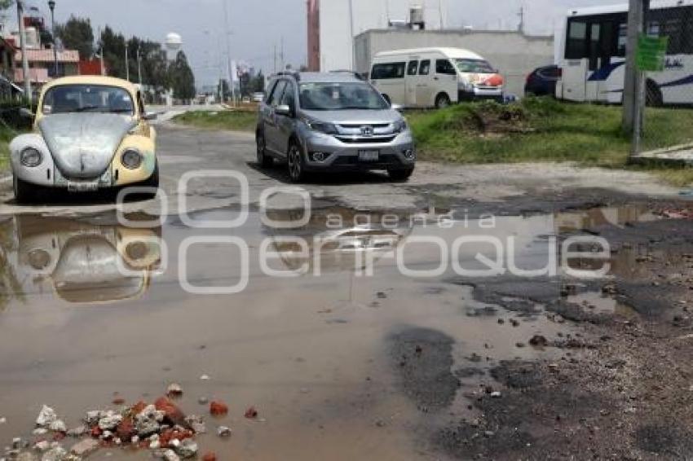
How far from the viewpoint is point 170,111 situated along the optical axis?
182 feet

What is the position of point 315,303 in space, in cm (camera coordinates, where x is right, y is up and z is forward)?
(-23, -54, 554)

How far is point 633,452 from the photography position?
322cm

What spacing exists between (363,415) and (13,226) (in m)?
6.56

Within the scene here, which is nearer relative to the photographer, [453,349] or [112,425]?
[112,425]

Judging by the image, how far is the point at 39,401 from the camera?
385 cm

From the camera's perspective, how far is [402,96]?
2808cm

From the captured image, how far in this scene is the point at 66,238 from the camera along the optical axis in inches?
312

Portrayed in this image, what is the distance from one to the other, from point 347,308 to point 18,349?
221 cm

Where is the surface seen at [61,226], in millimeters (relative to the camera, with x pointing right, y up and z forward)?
(-3290, 42, 8578)

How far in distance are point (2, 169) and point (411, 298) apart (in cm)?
1192

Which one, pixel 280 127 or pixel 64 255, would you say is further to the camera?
pixel 280 127

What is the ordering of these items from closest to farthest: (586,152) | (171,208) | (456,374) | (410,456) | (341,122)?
1. (410,456)
2. (456,374)
3. (171,208)
4. (341,122)
5. (586,152)

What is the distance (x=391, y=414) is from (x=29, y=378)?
6.74 feet

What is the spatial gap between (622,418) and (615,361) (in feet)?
2.47

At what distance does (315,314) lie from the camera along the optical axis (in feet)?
17.3

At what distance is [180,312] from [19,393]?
1.54 m

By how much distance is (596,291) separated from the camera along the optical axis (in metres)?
5.71

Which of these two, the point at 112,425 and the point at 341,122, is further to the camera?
the point at 341,122

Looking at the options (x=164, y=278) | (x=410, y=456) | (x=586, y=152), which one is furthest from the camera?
(x=586, y=152)

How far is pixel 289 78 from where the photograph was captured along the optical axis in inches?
534

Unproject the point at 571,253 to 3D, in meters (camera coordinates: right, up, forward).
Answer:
(2.12, -0.22, 7.01)

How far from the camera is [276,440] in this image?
11.2 feet
